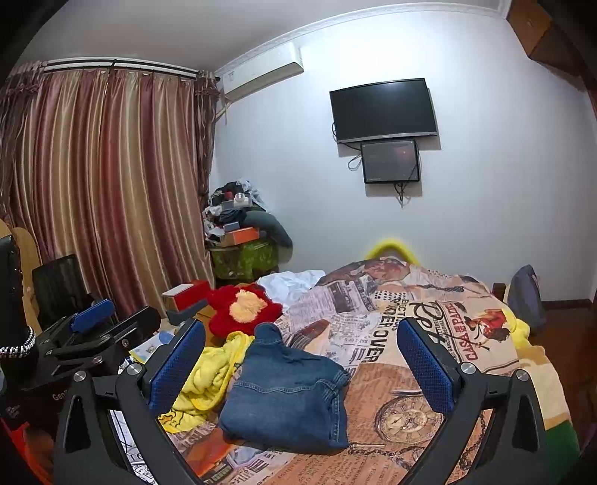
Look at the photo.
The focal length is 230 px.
The newspaper-print bedspread @ [382, 327] — depth? In cm, please. Answer in JSON.
Answer:
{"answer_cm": 59.0}
The crumpled yellow garment @ [209, 369] — depth? In cm, please. Answer in JSON.
Answer:
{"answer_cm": 46.8}
The spot at [275, 242] — depth? In cm, please. Answer in JSON.
Answer:
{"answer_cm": 206.4}
The spot at [221, 66] — depth? In cm, please. Answer in JSON.
Answer:
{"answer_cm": 178.2}
The spot at [176, 376] — depth? In cm, please. Answer in JSON.
Answer:
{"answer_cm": 7.5}
The spot at [213, 388] — depth? In cm, please. Answer in JSON.
Answer:
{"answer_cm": 44.8}
Depth of the spot at [114, 159] from the viewer? In cm, please. Answer in JSON.
Answer:
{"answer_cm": 120.5}
Between the spot at [424, 200] and the spot at [353, 424], which is at greater depth? Answer in JSON.
Answer:
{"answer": "spot at [424, 200]"}
